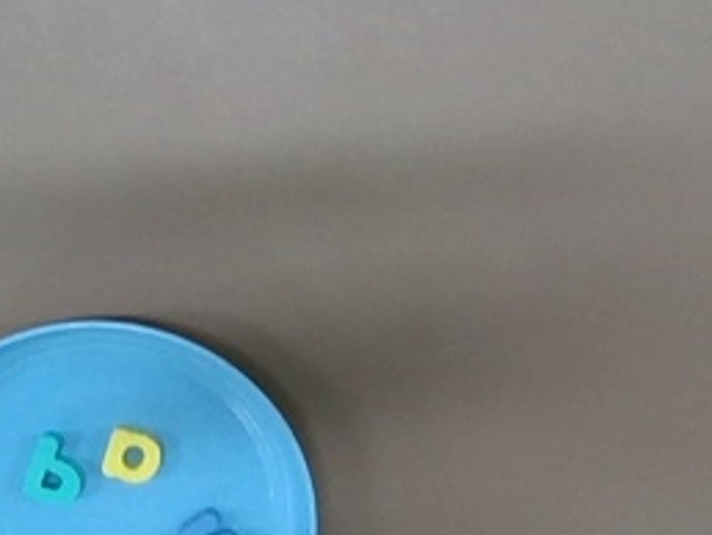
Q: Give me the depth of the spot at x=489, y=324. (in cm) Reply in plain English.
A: That's 51.1 cm.
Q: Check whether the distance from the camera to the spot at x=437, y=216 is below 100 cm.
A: Yes.
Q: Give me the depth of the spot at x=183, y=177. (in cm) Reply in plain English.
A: Roughly 48.4 cm from the viewpoint.
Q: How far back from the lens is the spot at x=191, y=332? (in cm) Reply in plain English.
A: It's roughly 50.1 cm from the lens.
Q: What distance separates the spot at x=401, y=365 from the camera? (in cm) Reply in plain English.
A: 51.3 cm.
